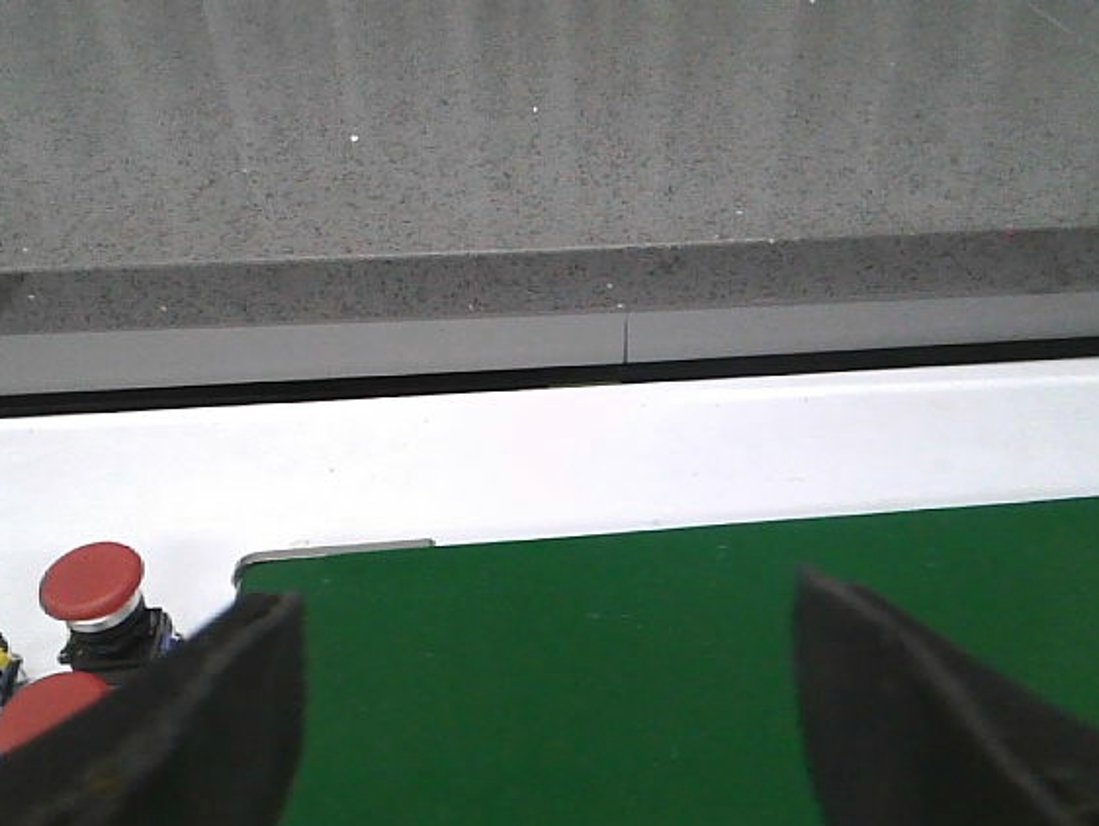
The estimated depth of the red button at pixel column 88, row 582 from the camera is 36.7 cm.
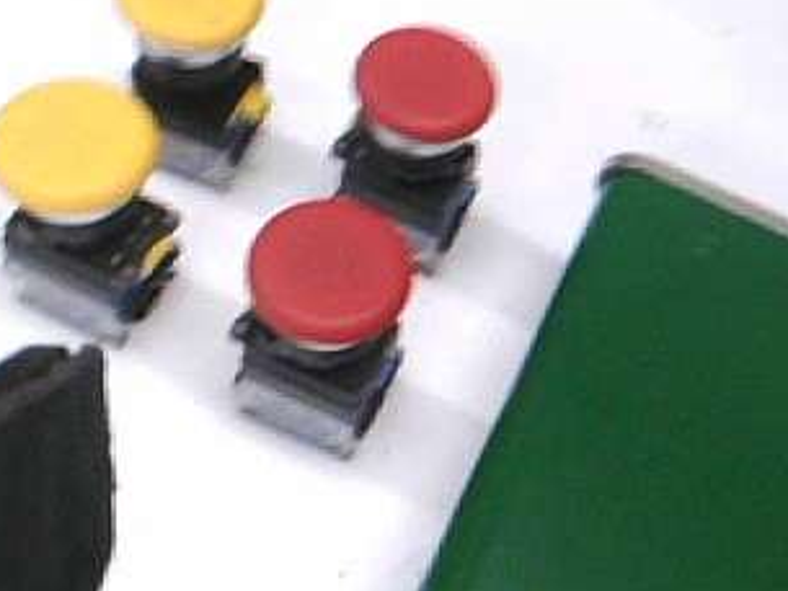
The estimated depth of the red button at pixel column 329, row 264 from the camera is 28.7 cm.
